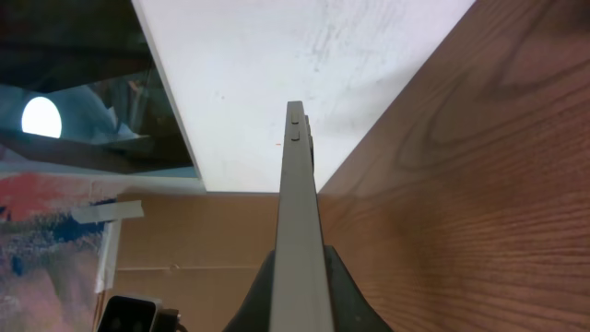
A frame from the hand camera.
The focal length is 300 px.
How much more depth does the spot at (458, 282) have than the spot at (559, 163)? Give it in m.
0.099 metres.
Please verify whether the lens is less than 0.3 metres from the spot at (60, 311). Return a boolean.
False
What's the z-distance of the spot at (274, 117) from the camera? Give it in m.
0.535 metres.
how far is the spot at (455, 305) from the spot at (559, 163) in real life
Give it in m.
0.186 metres.
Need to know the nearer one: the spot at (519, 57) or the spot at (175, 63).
The spot at (519, 57).
